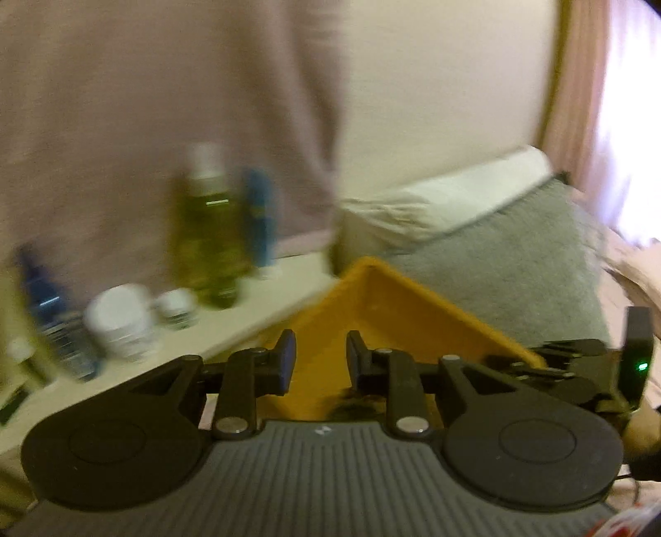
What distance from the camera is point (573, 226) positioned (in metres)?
0.383

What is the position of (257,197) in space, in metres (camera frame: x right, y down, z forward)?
(-0.070, -0.072, 0.323)

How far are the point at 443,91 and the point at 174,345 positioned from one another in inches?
27.55

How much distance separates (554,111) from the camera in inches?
52.65

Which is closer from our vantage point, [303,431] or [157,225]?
[303,431]

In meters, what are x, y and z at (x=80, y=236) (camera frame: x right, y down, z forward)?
(-0.217, -0.026, 0.212)

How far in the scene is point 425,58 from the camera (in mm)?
481

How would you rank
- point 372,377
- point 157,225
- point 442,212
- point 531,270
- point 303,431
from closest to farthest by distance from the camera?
point 303,431
point 372,377
point 157,225
point 531,270
point 442,212

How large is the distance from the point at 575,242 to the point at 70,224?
662mm

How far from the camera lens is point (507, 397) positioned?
0.207ft

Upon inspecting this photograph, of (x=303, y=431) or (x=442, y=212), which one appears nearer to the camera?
(x=303, y=431)

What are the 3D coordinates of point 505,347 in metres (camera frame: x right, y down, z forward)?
(0.202, 0.091, 0.287)

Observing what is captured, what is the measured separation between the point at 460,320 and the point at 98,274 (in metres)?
0.389

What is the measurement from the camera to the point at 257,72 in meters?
0.255

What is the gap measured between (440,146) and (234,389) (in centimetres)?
75.2

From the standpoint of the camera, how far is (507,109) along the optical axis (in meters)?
0.908

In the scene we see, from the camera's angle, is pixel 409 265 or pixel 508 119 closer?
pixel 409 265

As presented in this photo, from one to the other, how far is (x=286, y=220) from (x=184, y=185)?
0.496ft

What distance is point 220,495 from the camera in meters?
0.039

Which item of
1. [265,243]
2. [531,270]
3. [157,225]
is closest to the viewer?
[157,225]

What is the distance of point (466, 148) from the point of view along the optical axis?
79.1 cm

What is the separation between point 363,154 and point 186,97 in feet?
1.128

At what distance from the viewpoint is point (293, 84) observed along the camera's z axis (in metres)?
0.289
